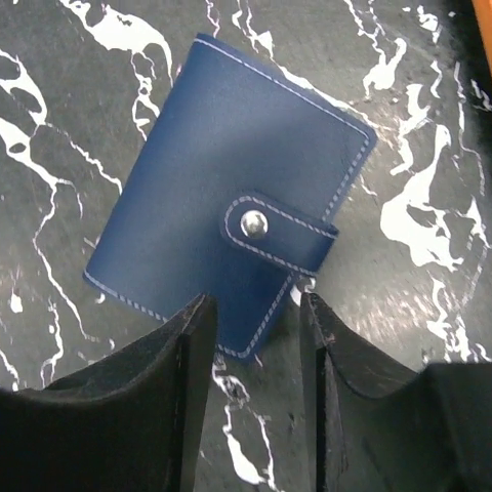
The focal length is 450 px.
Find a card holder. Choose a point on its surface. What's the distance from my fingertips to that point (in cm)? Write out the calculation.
Where the fingertips would meet: pixel (255, 303), depth ≈ 14.9 cm
Card holder: pixel (218, 230), depth ≈ 16.7 cm
Forward = object depth − fingertip depth = 16.7 − 14.9 = 1.8 cm
Right of the fingertips ≈ -1.5 cm
Down from the fingertips ≈ -2.5 cm
Straight-line distance = √(forward² + right² + down²) = √(1.8² + (-1.5)² + (-2.5)²) = 3.4 cm
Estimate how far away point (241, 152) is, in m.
0.164
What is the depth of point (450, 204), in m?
0.183
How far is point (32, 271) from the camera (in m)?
0.188
